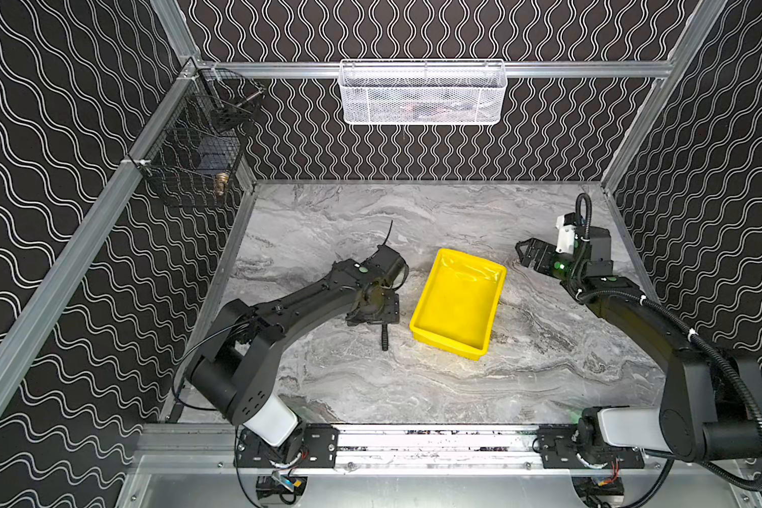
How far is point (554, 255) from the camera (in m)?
0.81
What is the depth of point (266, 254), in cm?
106.1
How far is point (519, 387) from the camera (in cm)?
83.8
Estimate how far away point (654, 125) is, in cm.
105.5
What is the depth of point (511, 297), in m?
0.97
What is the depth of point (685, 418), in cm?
44.4
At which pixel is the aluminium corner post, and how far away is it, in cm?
(666, 88), 97.2 cm
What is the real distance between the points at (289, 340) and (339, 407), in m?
0.40
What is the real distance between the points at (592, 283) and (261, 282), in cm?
79.7
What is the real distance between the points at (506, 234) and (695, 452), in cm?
71.6
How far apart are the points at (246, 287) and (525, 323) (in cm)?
72.2
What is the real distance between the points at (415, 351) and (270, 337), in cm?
50.1
